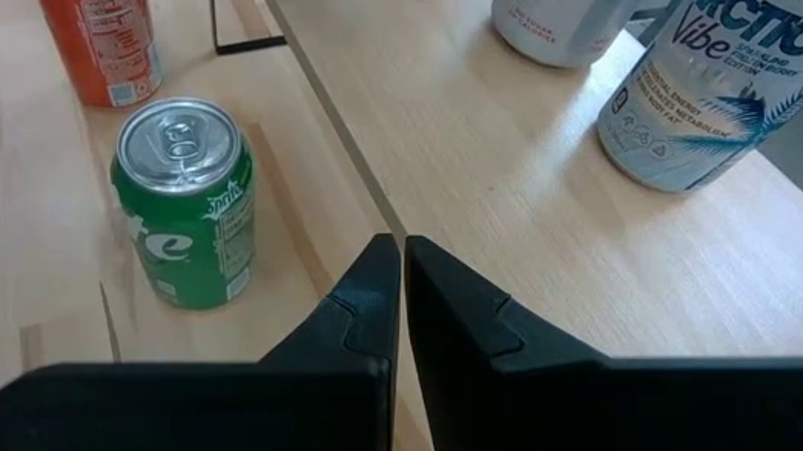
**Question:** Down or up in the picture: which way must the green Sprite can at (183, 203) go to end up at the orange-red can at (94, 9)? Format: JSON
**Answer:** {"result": "up"}

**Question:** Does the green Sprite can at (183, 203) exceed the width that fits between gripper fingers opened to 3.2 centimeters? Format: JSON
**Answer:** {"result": true}

